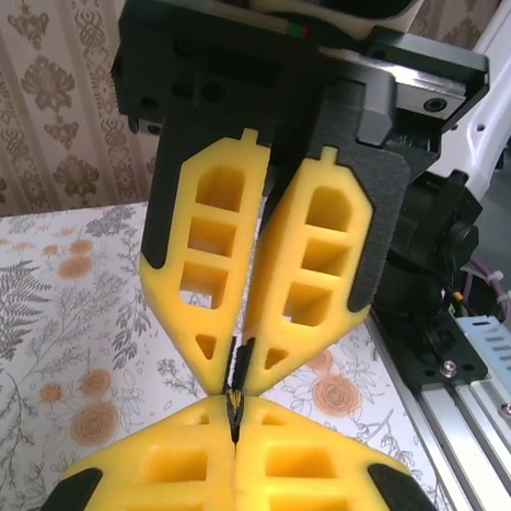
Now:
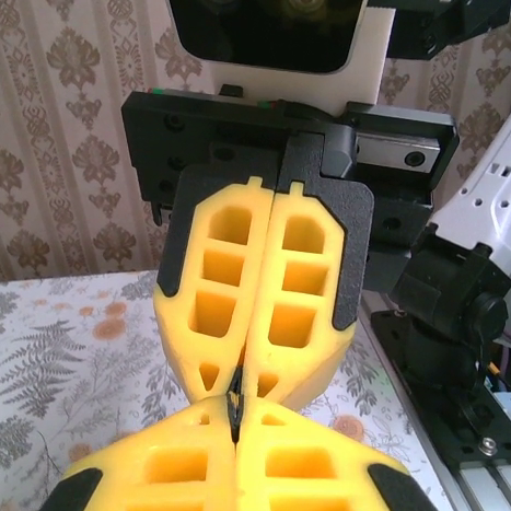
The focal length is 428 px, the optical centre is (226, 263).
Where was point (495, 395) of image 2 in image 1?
[457, 320]
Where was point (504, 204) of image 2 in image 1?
[480, 127]
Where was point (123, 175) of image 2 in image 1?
[80, 102]
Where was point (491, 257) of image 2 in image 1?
[467, 185]
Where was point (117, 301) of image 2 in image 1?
[82, 238]
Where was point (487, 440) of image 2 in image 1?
[448, 363]
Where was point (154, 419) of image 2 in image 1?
[125, 357]
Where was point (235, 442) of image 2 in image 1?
on the gripper
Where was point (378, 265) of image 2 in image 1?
moved
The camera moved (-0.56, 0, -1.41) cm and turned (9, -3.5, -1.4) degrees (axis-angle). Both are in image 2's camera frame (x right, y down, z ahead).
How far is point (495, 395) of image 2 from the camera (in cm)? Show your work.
Match in image 1: (457, 320)
Lens distortion: small
Without the rotation = (457, 320) rotated by (-9, 3.5, 1.4) degrees = (499, 400)
Disparity in y = 400 - 395 = 5 px, too small to triangulate
Estimated depth ≈ 40.2 cm
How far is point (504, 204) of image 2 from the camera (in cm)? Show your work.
Match in image 1: (480, 127)
Lens distortion: small
Without the rotation = (480, 127) rotated by (-9, 3.5, 1.4) degrees = (509, 201)
Disparity in x = 509 - 504 = 5 px, too small to triangulate
Estimated depth ≈ 32.9 cm
